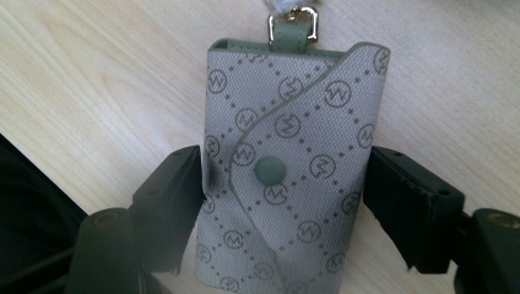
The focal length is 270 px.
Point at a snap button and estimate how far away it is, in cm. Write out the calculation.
Location: (267, 169)
Edge pixels: (254, 170), (285, 170)
Apparent size = 285 − 254 = 31 px
Physical size ≈ 1.0 cm
Depth = focal length × physical size / apparent size = 270 × 1.0 / 31 = 8.7 cm
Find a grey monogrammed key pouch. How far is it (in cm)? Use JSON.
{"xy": [288, 165], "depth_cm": 9.0}
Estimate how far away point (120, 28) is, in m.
0.122
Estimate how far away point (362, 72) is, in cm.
8.2
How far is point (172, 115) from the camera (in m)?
0.125
